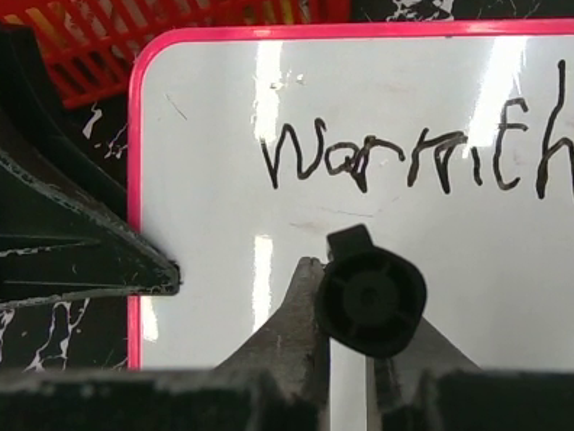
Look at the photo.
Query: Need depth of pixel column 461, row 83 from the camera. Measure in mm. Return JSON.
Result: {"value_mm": 205}
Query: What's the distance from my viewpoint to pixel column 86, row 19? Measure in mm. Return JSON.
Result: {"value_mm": 411}
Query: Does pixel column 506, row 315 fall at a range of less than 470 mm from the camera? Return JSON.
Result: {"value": true}
